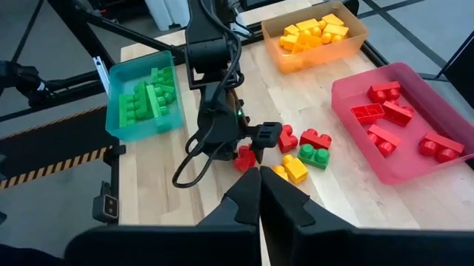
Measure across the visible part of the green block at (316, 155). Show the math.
Physical span ~ 6.2 cm
Endpoints: (299, 150), (328, 160)
Span in pixels = sqrt((328 - 299)**2 + (160 - 150)**2) = 31 px
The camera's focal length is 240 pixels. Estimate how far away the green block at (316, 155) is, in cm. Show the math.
Depth = focal length * physical span / span in pixels = 240 * 6.2 / 31 = 48.0 cm
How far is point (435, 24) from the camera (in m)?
1.888
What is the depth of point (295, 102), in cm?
61.9
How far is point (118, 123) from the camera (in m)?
0.613
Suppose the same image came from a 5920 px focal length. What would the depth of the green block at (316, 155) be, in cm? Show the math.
Depth = focal length * physical span / span in pixels = 5920 * 6.2 / 31 = 1184.0 cm
